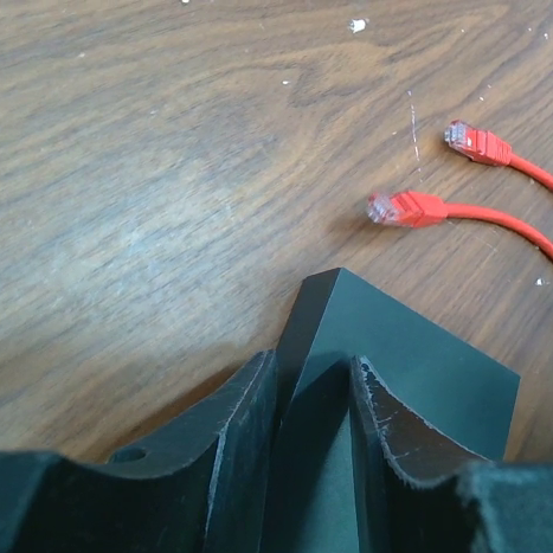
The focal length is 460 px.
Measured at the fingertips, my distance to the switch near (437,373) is 0.051 m.
